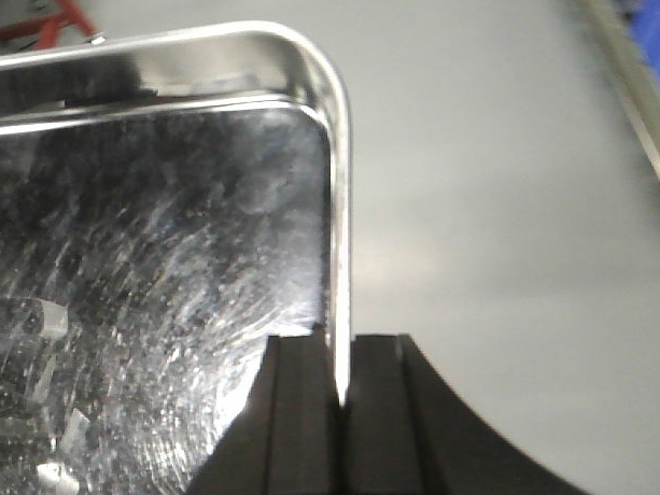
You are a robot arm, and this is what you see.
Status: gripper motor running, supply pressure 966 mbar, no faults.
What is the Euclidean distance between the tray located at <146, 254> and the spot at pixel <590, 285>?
About 1.080 metres.
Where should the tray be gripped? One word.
Rim
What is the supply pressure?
966 mbar
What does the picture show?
A dark gripper reaches over the rim of a shiny, scuffed metal tray, with a plain grey surface beside it.
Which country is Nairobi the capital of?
Kenya
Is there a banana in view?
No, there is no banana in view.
